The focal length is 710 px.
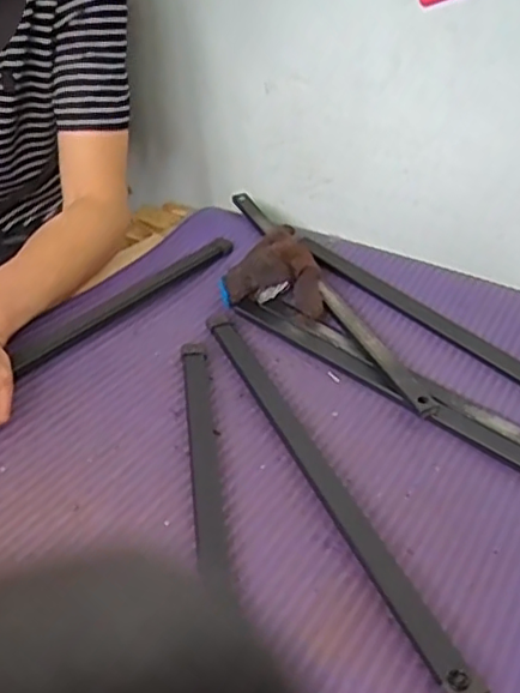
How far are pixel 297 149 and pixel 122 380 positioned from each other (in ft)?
1.49

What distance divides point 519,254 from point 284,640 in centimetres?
60.5

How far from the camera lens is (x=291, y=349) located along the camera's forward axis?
0.73 meters

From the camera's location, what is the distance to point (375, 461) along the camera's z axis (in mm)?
595

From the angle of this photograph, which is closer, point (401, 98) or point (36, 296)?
point (36, 296)

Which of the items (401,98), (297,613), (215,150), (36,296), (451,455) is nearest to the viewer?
(297,613)

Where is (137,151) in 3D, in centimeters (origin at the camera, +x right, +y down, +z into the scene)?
(-18.5, -29.4, 112.1)

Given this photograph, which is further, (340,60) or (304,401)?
(340,60)

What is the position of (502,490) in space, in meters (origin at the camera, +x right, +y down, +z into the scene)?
(0.204, 0.121, 0.575)

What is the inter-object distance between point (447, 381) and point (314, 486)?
256 mm

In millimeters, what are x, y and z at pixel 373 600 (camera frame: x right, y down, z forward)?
(78, 174, 472)

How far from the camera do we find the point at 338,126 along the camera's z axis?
91.4 cm

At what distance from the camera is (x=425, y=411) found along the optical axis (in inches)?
24.88

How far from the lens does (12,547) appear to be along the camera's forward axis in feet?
1.68

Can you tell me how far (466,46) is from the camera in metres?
0.78

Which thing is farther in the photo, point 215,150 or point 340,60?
point 215,150

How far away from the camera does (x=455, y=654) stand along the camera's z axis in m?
0.42

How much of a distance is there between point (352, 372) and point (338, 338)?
0.05m

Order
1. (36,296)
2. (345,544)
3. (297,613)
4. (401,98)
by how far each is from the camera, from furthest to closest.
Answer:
(401,98) → (36,296) → (345,544) → (297,613)

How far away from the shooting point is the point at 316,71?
0.90 meters

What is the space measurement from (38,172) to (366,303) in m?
0.47

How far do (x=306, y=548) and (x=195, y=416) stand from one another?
17.1 centimetres

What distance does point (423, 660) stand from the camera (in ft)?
1.40
